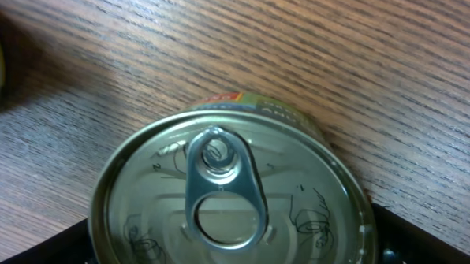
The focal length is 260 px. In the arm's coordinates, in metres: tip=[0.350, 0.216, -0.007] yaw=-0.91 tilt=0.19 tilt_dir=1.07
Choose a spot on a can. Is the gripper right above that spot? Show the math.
Can: at (227, 188)
Where the gripper would land: (246, 215)
Error right in the picture ≈ -0.003 m
Error up in the picture ≈ 0.020 m
Picture right, in the arm's axes = (cos(yaw), sin(yaw)) = (cos(-0.91), sin(-0.91)) = (0.614, -0.790)
Picture up, in the arm's axes = (-sin(yaw), cos(yaw)) = (0.790, 0.614)
Move = error right × picture right + error up × picture up = -0.003 × (0.614, -0.790) + 0.020 × (0.790, 0.614) = (0.014, 0.015) m
New position = tip + move = (0.350, 0.216) + (0.014, 0.015) = (0.364, 0.231) m
Length of the move = √(0.014² + 0.015²) = 0.021 m
Lined up (within 0.02 m)? 0.021 ≥ 0.02, so no
